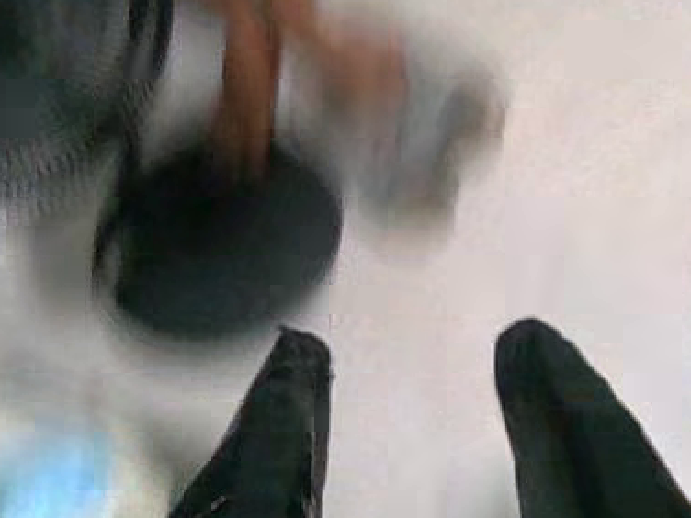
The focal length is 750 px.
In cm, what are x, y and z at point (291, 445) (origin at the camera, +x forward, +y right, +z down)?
(7.6, -0.6, 1.9)

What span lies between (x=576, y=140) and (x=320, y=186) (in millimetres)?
299

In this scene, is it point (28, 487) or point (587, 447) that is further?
point (28, 487)

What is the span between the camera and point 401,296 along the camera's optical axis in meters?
0.83

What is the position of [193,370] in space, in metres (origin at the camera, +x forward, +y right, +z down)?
(0.852, -0.174, 0.128)

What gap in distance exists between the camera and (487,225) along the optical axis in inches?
33.35

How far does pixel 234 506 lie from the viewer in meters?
0.07

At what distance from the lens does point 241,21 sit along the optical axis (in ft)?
2.98

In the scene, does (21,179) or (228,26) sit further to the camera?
(228,26)

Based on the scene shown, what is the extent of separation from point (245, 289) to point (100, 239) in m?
0.23

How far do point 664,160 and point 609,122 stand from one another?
76mm

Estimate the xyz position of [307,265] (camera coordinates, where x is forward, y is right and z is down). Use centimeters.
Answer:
(86.2, -4.4, 0.9)

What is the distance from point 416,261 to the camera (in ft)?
2.78

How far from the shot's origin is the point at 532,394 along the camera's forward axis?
8.9 cm

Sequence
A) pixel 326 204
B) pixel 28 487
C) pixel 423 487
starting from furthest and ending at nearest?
pixel 326 204 → pixel 423 487 → pixel 28 487

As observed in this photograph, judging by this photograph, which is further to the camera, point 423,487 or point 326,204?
point 326,204

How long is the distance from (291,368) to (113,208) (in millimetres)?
934

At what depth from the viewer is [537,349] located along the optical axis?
94 millimetres

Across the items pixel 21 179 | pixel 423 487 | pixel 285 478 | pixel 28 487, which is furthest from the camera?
pixel 423 487

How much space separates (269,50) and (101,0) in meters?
0.39

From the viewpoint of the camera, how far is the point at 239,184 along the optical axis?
928 millimetres

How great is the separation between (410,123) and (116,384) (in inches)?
18.19

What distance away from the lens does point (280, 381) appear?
0.09 metres
